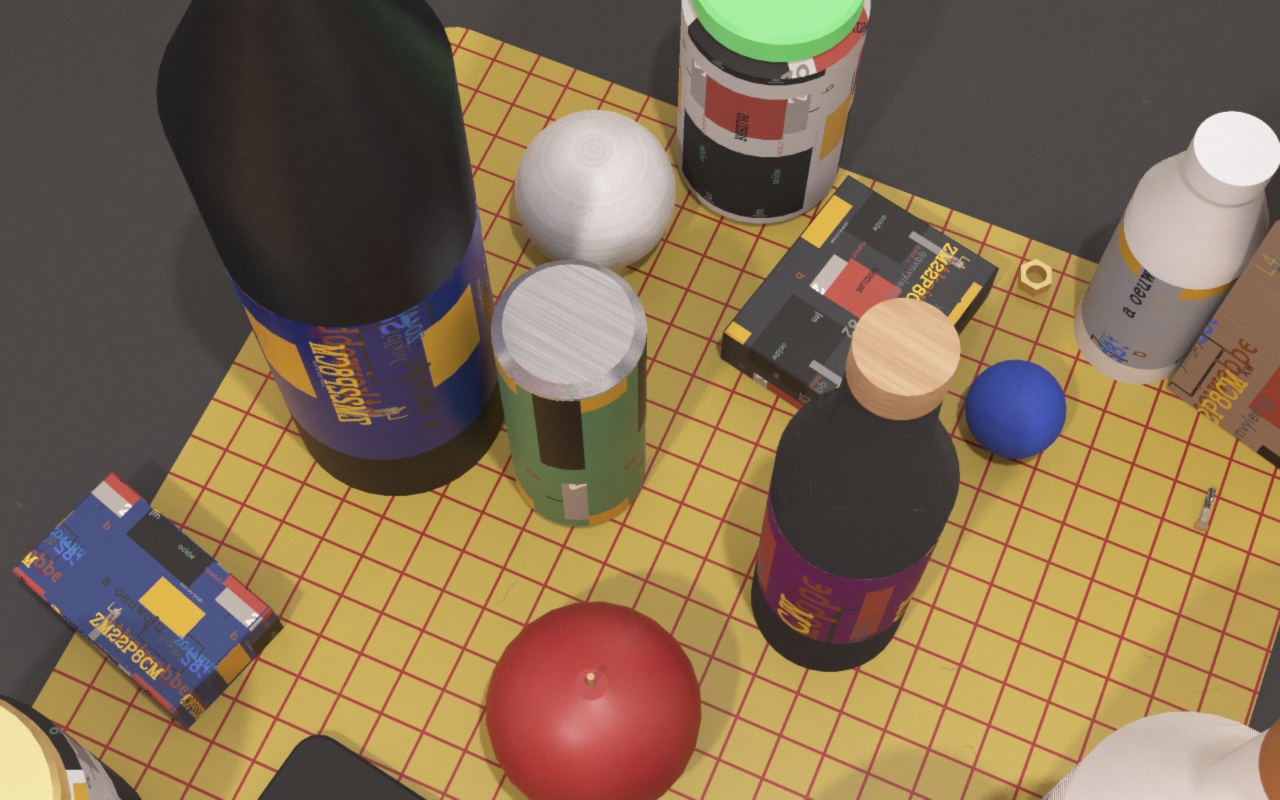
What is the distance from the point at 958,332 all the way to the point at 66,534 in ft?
1.20

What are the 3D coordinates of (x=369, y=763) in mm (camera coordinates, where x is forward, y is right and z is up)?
(677, -102, -137)

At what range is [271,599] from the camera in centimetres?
71.0

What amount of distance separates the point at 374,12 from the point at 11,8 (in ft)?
1.30

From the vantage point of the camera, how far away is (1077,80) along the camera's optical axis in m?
0.81

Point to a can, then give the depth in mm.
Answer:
[573, 389], 602 mm

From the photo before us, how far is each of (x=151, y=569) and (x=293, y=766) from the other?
0.09 metres

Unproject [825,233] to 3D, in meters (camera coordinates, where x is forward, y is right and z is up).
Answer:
(0.746, 0.077, 0.069)

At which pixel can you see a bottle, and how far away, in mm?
[1178, 251], 653 mm

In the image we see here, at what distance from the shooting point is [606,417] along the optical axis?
62.5cm

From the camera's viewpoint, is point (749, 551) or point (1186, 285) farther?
point (749, 551)

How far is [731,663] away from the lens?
700 mm

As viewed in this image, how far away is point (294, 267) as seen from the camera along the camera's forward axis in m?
0.55

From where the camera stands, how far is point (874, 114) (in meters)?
0.80

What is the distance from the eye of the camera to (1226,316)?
67.9 cm

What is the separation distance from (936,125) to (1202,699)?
0.27 metres

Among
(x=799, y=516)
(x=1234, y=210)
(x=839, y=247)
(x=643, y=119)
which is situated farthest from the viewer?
(x=643, y=119)

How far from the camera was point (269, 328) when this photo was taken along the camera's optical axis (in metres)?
0.60

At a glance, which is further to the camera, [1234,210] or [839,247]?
[839,247]
